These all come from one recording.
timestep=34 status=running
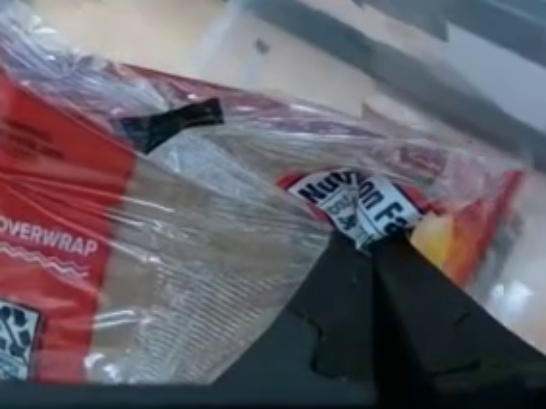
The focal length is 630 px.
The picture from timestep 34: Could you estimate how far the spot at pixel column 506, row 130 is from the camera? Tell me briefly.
Looks like 36.5 centimetres.

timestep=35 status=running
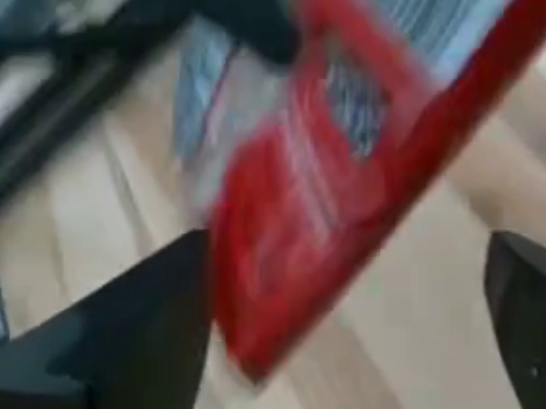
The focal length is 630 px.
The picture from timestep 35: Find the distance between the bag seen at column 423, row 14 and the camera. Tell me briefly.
10.1 centimetres from the camera.

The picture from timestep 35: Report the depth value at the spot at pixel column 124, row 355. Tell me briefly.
Estimated at 6.5 centimetres.

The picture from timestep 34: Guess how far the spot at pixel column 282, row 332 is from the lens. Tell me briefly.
Approximately 7.0 centimetres.

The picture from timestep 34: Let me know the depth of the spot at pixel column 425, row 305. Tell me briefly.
Estimated at 7.6 centimetres.

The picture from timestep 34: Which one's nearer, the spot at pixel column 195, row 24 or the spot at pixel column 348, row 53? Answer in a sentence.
That's the spot at pixel column 348, row 53.

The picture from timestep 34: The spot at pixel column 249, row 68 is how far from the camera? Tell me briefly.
Maybe 46.5 centimetres.

